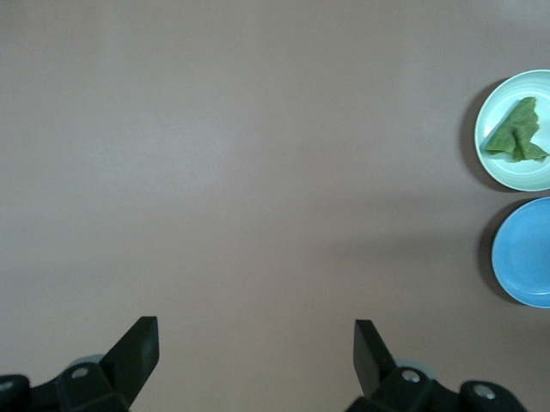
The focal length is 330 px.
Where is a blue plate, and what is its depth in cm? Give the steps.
Pixel: (528, 252)
Endpoints: (520, 206), (520, 302)
Size in the image = 302 - 206 = 96 px
Actual size ≈ 17.0 cm
Distance = focal length · actual size / size in the image = 330 · 17.0 / 96 = 58.4 cm
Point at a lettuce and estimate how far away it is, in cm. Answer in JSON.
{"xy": [516, 132], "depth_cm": 55.8}
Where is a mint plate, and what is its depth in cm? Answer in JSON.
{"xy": [503, 172], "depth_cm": 57.1}
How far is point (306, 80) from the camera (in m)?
0.574
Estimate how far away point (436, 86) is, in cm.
57.1
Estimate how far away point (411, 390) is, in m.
0.098
